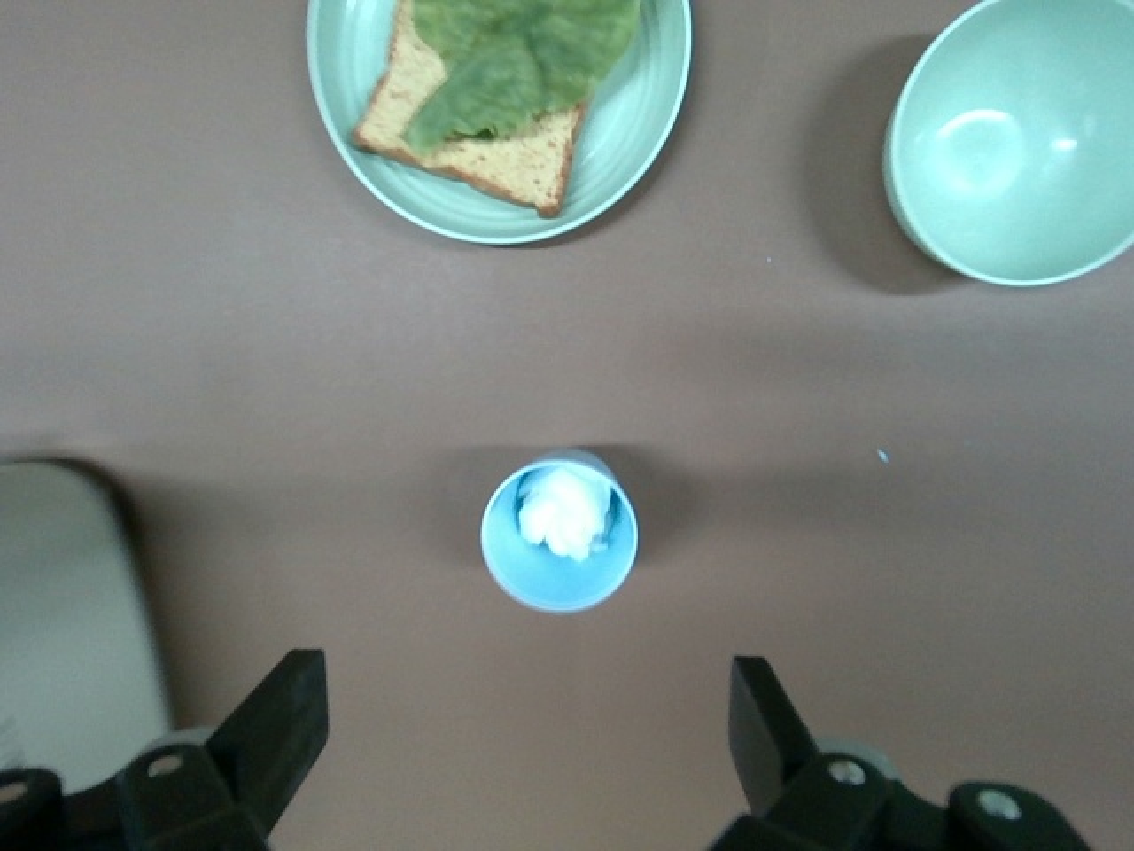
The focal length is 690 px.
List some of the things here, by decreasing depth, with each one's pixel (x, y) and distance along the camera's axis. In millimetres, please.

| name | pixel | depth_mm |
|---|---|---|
| white cotton ball | [564, 511] | 382 |
| white plastic object | [82, 688] | 377 |
| light blue cup | [530, 575] | 372 |
| light green plate | [635, 110] | 370 |
| bread slice | [532, 167] | 361 |
| light green bowl | [1009, 158] | 360 |
| green lettuce leaf | [509, 64] | 339 |

